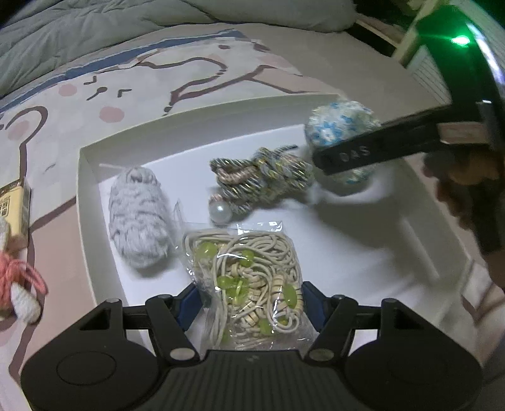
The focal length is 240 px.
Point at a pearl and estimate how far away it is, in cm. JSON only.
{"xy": [220, 211], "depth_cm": 18.6}
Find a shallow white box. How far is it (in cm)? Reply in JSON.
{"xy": [374, 244], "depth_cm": 22.1}
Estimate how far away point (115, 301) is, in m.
0.087
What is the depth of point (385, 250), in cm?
22.1
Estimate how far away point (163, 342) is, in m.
0.066
